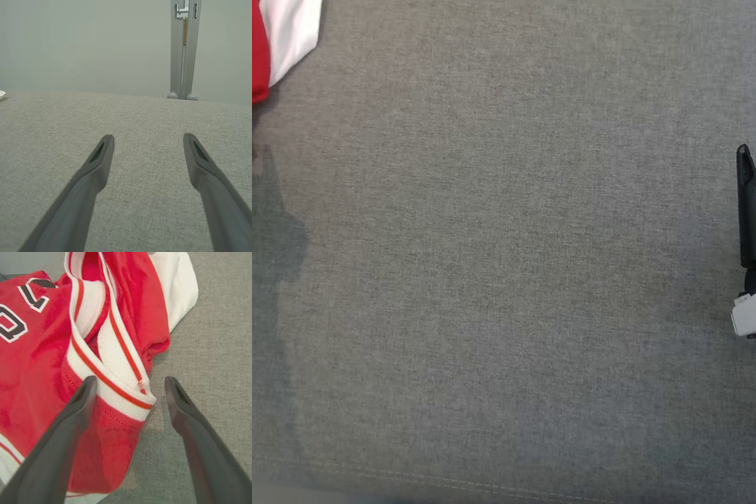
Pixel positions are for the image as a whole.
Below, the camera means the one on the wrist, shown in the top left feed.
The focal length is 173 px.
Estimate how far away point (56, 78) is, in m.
0.753
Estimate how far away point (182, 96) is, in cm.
61.0
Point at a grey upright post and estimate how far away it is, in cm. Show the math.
Pixel: (183, 49)
Edge pixels: (171, 49), (196, 50)
Span in pixels = sqrt((196 - 171)**2 + (50 - 49)**2) = 25 px
True span ~ 7.6 cm
Depth = focal length * true span / span in pixels = 173 * 7.6 / 25 = 52.6 cm
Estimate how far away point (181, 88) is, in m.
0.593
